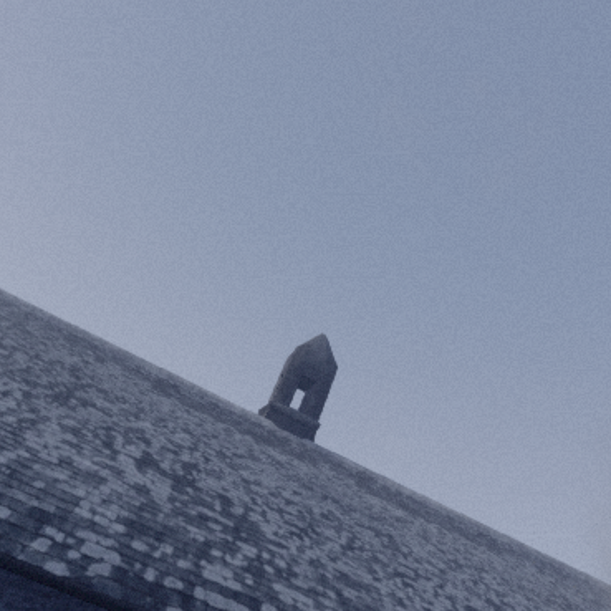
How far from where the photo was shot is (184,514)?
10.5 m

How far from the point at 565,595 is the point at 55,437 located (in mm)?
16325

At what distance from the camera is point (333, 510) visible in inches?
555

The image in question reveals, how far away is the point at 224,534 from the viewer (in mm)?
10596

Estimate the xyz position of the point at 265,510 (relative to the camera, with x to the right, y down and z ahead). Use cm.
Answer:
(-98, 508, 1229)

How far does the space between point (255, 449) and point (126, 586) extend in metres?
7.22

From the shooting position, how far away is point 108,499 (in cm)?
979

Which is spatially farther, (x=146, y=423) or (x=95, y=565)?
(x=146, y=423)

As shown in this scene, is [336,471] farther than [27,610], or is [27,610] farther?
[336,471]

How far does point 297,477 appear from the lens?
14842 millimetres

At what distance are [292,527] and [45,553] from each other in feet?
19.5

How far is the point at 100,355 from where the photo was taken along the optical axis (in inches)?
613

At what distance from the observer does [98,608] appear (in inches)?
306

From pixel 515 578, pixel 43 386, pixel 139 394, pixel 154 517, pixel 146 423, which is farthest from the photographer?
pixel 515 578

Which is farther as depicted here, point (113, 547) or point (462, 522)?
point (462, 522)

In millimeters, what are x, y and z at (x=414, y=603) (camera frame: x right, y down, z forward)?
(2595, 7156, 11747)

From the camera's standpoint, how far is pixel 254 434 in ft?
52.7

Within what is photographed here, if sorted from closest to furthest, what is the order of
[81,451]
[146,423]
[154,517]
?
[154,517] < [81,451] < [146,423]

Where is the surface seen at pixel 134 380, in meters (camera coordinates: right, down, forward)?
(-5.02, 2.31, 15.27)

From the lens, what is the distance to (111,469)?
10687mm

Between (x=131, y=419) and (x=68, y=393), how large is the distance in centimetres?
162

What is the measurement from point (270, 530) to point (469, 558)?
7.45m

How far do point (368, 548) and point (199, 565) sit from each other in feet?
17.8
